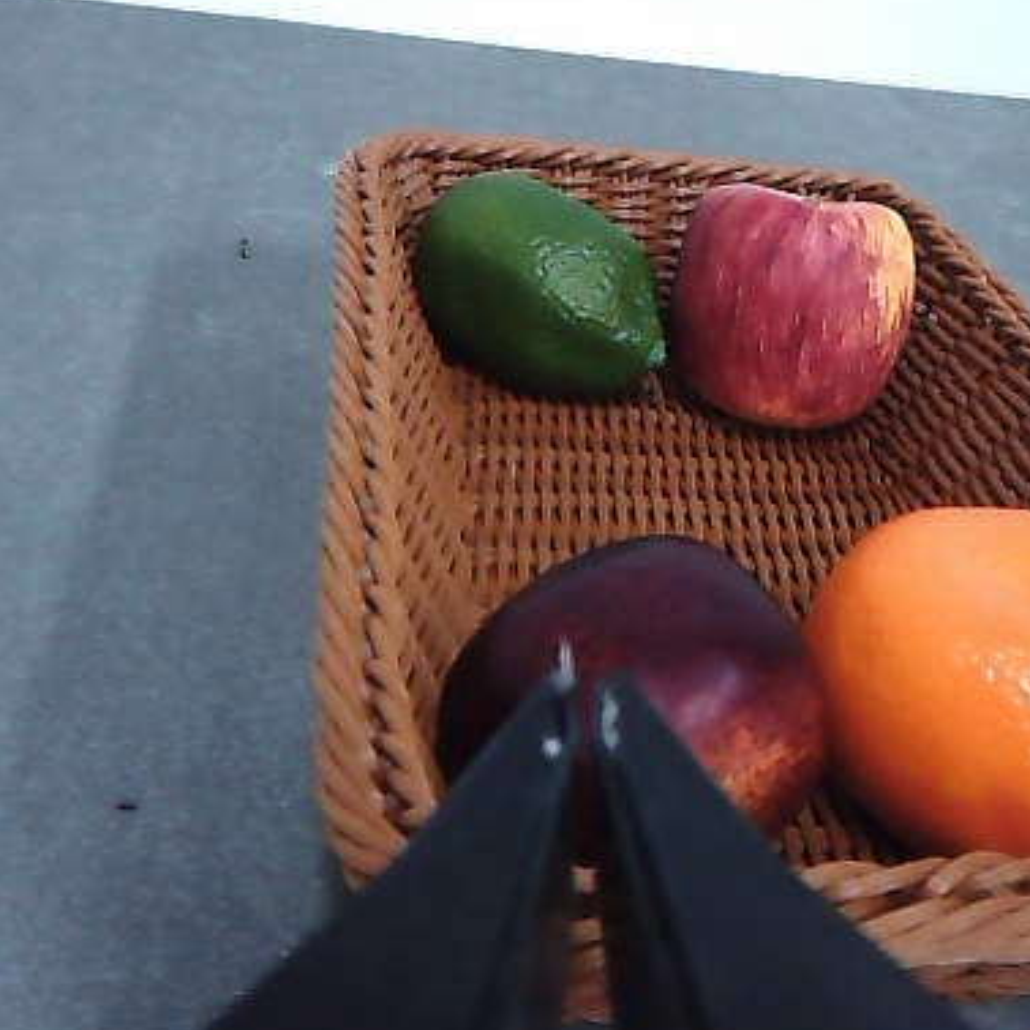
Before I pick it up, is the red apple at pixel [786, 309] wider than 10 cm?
no

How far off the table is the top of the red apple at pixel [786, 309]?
Its top is 8.1 cm up.

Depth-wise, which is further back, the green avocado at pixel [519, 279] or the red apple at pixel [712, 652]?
The green avocado is farther.

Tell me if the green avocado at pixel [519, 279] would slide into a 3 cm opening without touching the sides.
no

